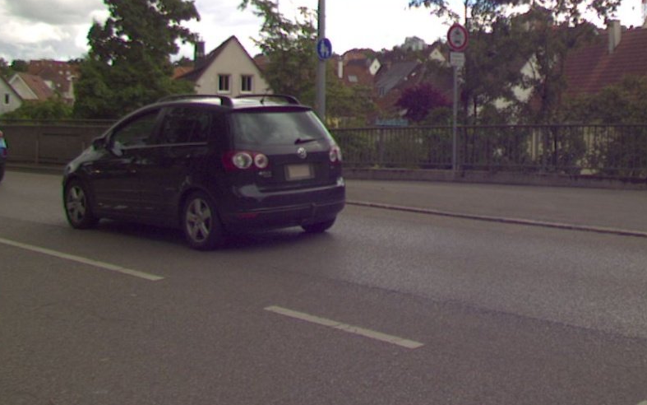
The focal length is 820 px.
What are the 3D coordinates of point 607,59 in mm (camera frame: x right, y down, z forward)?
(16486, -7939, 45464)

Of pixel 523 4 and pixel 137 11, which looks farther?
pixel 137 11

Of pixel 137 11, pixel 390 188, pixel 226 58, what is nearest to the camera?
pixel 390 188

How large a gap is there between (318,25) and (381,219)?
20444 mm

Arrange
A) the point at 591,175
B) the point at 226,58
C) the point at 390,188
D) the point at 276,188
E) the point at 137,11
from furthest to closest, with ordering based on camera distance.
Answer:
the point at 226,58 > the point at 137,11 > the point at 591,175 > the point at 390,188 > the point at 276,188

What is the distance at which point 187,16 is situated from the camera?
32.9 m

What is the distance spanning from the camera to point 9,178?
56.7 ft

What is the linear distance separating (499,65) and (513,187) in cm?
522

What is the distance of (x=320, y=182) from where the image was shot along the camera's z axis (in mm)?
7709

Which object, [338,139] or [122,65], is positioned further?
[122,65]

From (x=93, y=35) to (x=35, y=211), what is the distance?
20.3m

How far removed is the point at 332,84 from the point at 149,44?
694 cm

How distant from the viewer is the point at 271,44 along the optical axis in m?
26.5

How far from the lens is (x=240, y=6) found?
27.6m

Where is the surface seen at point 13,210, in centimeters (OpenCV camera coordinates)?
(-447, 7, 1305)

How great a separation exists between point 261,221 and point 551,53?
1317 centimetres

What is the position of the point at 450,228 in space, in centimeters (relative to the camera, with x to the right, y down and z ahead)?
(151, 30, 968)

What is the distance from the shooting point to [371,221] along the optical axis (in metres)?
8.00

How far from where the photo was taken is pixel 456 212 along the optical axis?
10.8 meters

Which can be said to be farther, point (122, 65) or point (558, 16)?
point (122, 65)

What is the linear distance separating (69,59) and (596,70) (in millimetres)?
29019

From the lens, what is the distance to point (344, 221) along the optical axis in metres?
7.73

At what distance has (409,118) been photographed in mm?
59241
